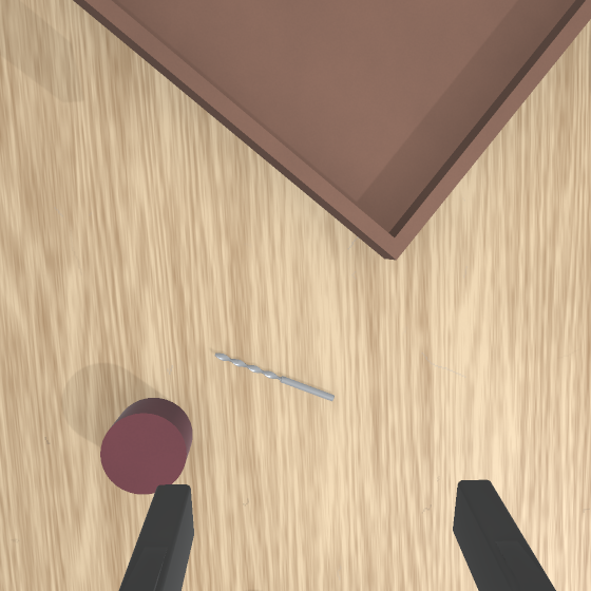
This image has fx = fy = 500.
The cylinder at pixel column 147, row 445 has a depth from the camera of 8.3 inches.
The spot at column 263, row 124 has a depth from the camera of 8.7 inches.
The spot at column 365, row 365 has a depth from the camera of 9.4 inches.
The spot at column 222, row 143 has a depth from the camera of 8.8 inches.
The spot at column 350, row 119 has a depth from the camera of 8.8 inches.
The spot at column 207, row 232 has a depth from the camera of 8.9 inches.
